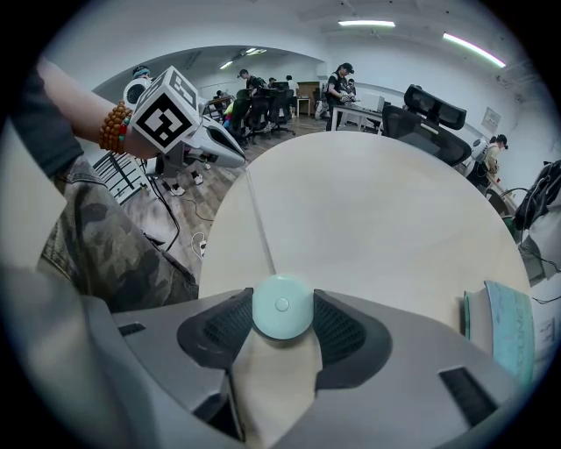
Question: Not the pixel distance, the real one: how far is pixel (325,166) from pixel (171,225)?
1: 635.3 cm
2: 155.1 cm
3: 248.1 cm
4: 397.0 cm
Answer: 2

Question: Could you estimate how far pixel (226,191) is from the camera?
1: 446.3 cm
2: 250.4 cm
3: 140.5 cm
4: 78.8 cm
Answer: 3

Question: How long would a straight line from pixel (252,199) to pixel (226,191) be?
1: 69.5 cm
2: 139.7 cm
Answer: 2

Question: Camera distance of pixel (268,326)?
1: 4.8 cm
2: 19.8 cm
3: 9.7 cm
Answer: 3

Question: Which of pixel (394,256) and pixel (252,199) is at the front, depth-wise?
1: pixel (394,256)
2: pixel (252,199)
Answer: 1

